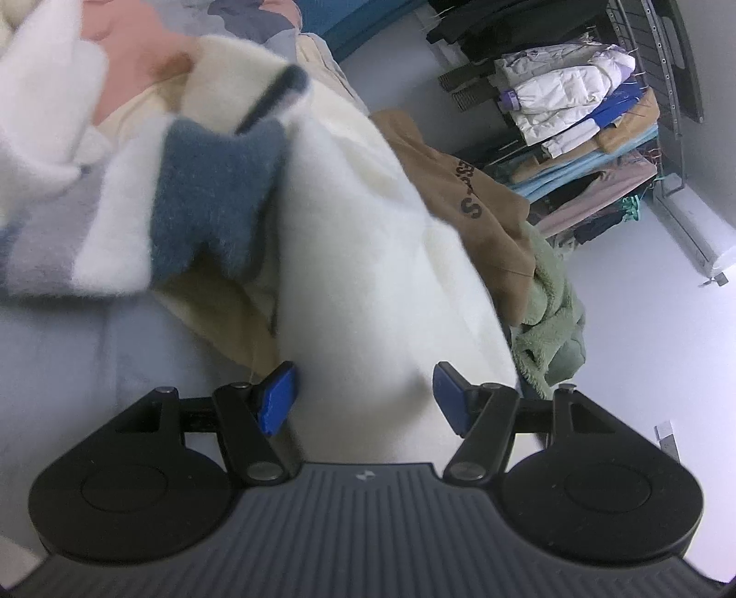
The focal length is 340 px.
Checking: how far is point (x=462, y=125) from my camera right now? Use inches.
83.8 inches
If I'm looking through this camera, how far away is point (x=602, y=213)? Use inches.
66.1 inches
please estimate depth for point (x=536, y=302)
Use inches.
28.6 inches
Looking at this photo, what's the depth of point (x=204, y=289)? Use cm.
16.6 centimetres
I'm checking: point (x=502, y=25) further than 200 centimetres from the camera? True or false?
False
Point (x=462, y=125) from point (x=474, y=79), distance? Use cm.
39.7 centimetres
